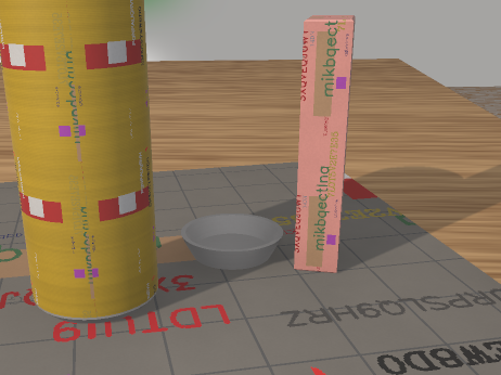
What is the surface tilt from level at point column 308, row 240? around 90°
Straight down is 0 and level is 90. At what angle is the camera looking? around 72°
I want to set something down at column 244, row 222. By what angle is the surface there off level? around 64°
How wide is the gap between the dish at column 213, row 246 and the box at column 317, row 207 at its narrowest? around 7mm
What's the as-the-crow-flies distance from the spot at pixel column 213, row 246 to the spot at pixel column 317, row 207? around 60mm
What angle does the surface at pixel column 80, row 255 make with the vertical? around 0°
